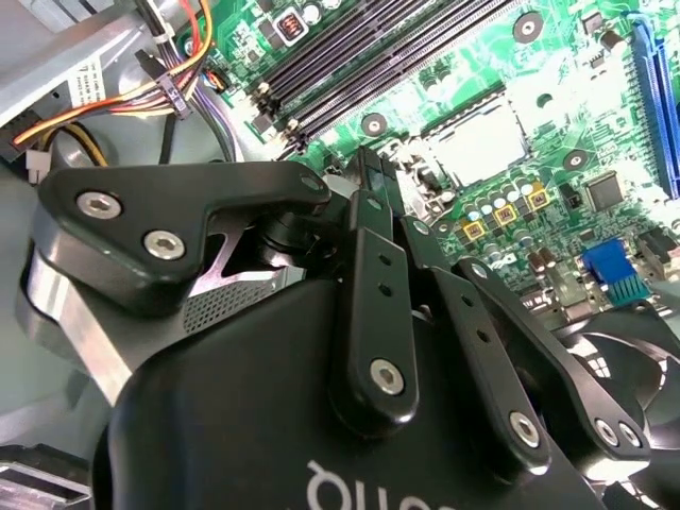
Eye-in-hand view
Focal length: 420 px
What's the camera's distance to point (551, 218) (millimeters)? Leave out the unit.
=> 238
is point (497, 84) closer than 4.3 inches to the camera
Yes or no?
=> no
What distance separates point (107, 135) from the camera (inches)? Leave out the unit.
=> 8
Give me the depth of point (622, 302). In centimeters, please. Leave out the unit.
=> 24
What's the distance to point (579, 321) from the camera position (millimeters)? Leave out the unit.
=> 219
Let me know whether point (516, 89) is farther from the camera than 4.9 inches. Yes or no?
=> yes
